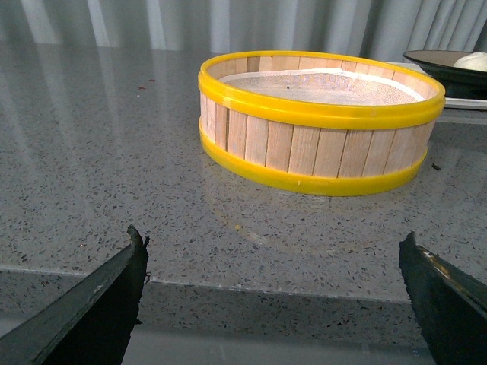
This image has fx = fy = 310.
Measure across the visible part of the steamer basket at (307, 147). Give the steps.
Actual size ≈ 18.4 cm
Edges: (201, 112), (429, 134)
Size in pixels = √((429 - 201)² + (134 - 112)²) = 229 px
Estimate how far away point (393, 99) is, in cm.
32.5
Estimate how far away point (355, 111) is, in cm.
19.4
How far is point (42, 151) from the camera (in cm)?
26.9
